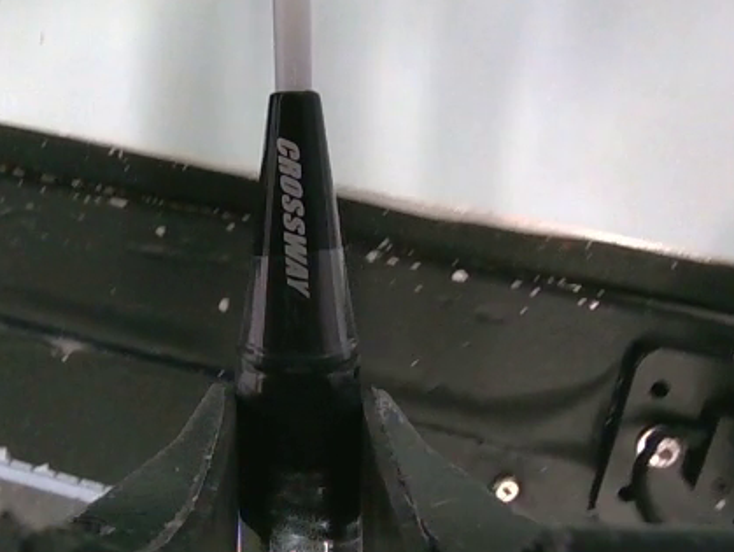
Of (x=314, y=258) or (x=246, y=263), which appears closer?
(x=314, y=258)

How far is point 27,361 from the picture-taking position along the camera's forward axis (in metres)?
0.27

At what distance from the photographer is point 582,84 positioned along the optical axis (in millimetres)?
263

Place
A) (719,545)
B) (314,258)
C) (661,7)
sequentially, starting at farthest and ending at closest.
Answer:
(661,7), (314,258), (719,545)

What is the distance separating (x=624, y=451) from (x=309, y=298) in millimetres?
178

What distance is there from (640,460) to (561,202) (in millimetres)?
99

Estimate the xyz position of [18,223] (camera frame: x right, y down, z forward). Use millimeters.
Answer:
(-143, -22, 273)

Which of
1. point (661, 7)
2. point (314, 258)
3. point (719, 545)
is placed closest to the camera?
point (719, 545)

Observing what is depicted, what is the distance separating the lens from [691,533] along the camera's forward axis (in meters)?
0.04

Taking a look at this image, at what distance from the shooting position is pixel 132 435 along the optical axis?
272 millimetres

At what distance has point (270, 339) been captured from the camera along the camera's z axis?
123mm

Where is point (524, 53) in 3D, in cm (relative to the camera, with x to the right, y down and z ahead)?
(5.7, -8.2, 26.4)

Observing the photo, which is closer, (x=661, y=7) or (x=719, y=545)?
(x=719, y=545)

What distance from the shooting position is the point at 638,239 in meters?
0.27

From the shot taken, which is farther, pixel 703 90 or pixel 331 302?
pixel 703 90

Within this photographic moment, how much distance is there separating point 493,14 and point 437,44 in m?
0.02

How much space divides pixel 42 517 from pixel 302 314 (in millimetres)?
226

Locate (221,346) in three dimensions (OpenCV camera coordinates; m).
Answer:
(-0.058, 0.027, 0.266)

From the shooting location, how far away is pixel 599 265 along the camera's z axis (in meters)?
0.26

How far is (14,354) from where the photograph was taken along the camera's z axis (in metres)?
0.27

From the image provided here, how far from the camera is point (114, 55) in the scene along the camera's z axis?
0.907ft

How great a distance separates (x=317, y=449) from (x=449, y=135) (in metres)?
0.17

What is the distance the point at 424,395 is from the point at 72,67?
0.636 ft
